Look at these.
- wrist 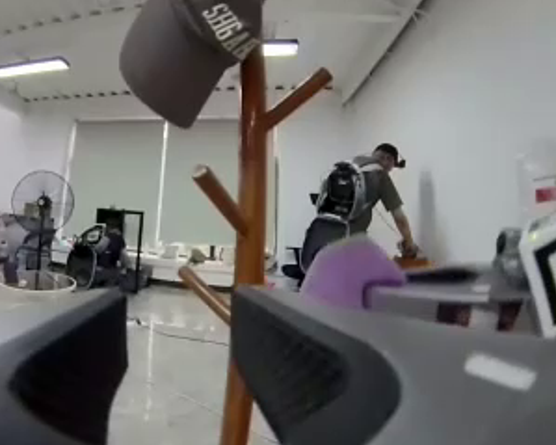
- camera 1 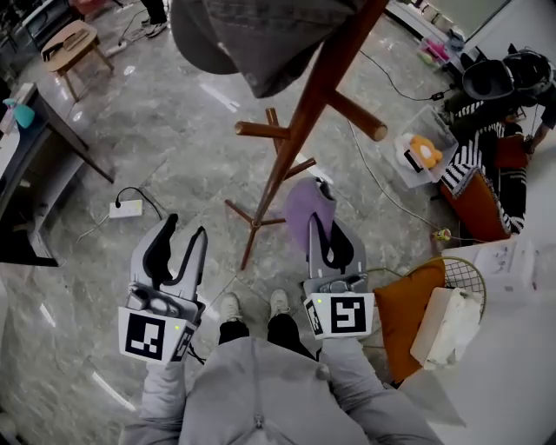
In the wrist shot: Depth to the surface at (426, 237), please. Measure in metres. 2.46
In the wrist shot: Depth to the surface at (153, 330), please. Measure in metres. 2.26
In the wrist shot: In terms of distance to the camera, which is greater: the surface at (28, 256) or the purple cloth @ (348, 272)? surface at (28, 256)
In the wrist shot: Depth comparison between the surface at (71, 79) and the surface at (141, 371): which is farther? surface at (71, 79)
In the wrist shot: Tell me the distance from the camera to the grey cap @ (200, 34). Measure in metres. 0.21
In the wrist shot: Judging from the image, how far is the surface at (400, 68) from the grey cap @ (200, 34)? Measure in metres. 3.04
